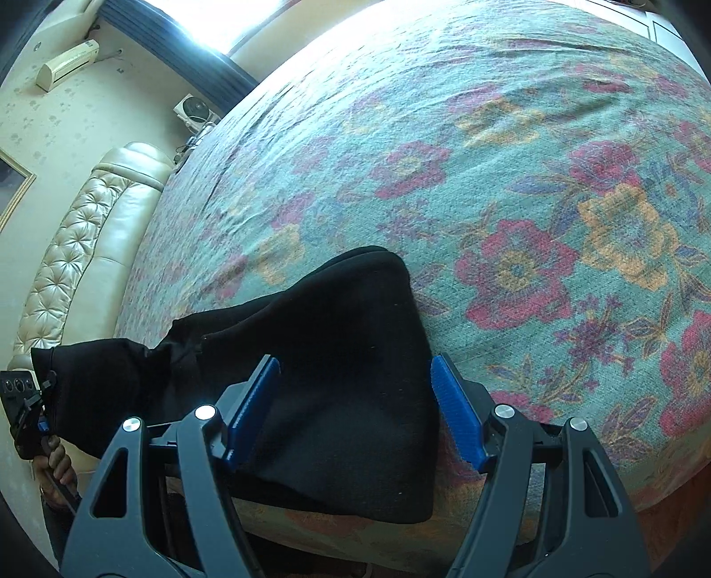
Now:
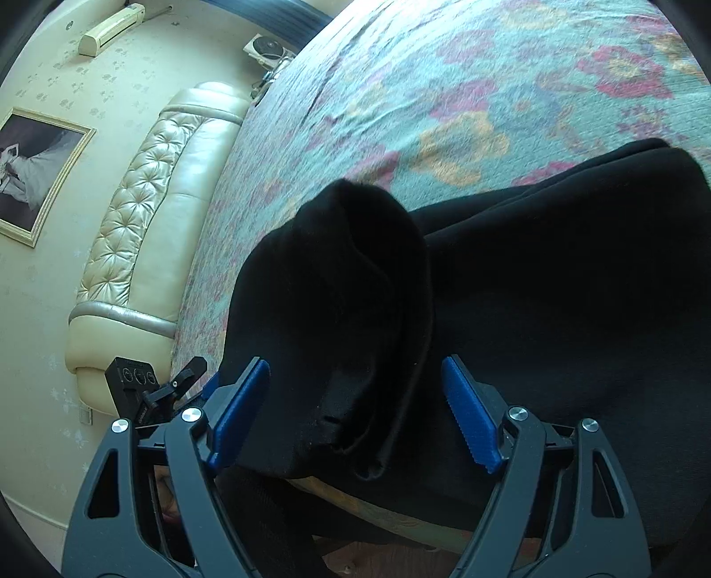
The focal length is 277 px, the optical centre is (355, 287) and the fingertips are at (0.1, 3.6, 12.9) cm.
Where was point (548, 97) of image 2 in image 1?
[338, 209]
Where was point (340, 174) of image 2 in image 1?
[216, 269]
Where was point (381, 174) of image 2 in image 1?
[237, 273]
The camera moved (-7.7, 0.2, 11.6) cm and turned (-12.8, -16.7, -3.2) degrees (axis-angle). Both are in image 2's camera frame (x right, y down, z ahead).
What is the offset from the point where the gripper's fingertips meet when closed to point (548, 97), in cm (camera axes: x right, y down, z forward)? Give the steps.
Match in image 1: (338, 209)
Lens distortion: too large to triangulate
Depth by eye ≈ 13.0 cm
Right of the camera ≈ 14.5 cm
Down from the camera ≈ -14.3 cm
From the fingertips = (right, down, depth) − fingertips = (14.5, -14.3, 13.0) − (0.1, 3.6, 12.9) = (14.4, -17.9, 0.1) cm
Would the fingertips close on that exact spot? no
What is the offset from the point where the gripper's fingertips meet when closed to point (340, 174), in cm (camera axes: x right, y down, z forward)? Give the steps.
Match in image 1: (216, 269)
Lens distortion: too large to triangulate
Depth by eye ≈ 30.9 cm
Right of the camera ≈ -1.8 cm
Down from the camera ≈ -13.4 cm
From the fingertips = (right, down, depth) − fingertips = (-1.8, -13.4, 30.9) − (0.1, 3.6, 12.9) = (-1.9, -17.0, 18.0) cm
Would the fingertips close on that exact spot? no
